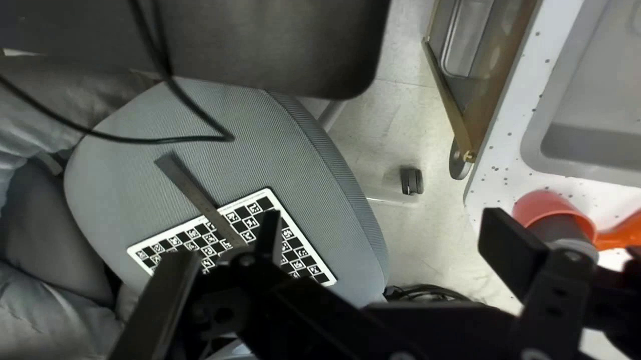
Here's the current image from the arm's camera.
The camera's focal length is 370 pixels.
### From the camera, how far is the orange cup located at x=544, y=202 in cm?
Approx. 31.4 centimeters.

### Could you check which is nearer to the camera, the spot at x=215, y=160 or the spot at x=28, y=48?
The spot at x=28, y=48.

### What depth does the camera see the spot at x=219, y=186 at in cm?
Approx. 51.2 centimeters.

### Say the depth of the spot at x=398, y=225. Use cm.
Approx. 110.9 centimeters.

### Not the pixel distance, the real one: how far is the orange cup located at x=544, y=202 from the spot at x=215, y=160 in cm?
Approx. 37.9 centimeters.

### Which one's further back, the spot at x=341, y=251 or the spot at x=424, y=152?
The spot at x=424, y=152.

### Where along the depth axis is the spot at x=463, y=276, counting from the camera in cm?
Approx. 118.3 centimeters.

